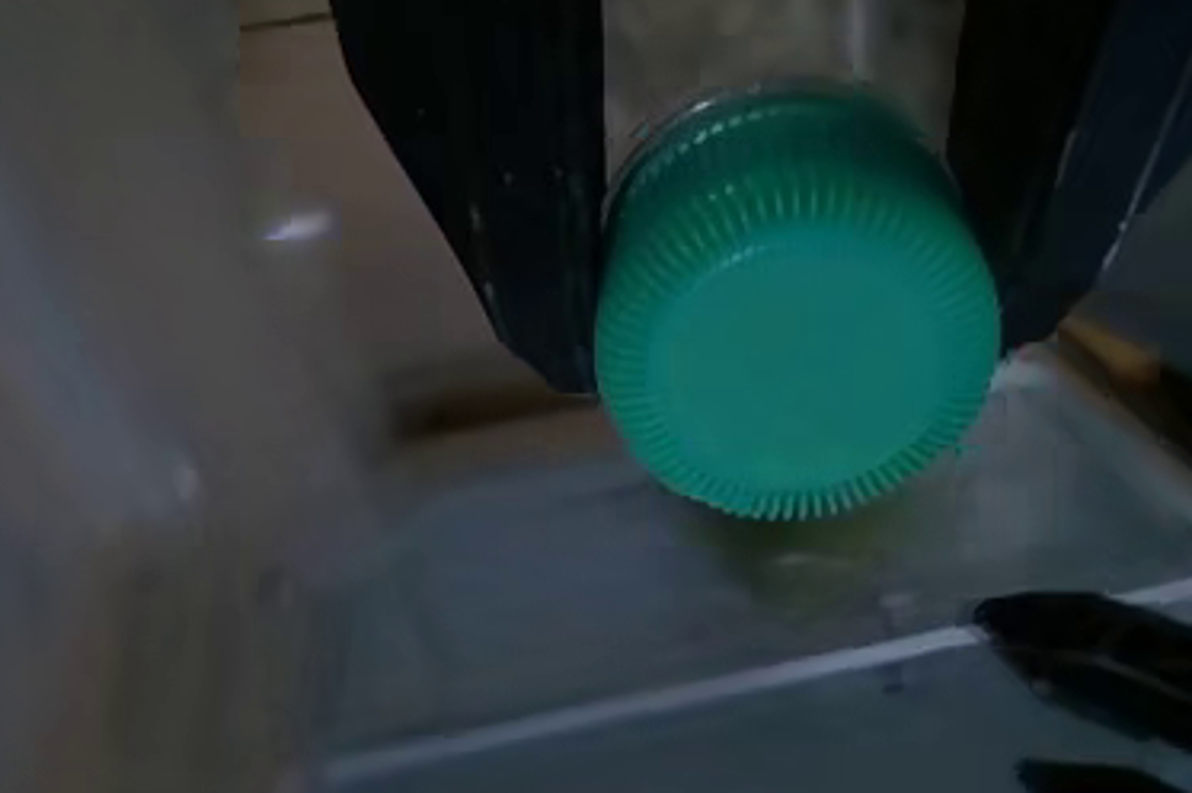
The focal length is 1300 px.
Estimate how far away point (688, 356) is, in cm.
8.8
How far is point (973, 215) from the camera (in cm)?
9.3
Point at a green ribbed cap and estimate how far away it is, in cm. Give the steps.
Location: (797, 343)
Opposite edges: (797, 87), (797, 519)
Span in pixels = 519 − 87 = 432 px
Actual span ≈ 3.2 cm
Depth = focal length × actual span / span in pixels = 1300 × 3.2 / 432 = 9.6 cm
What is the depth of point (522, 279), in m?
0.088
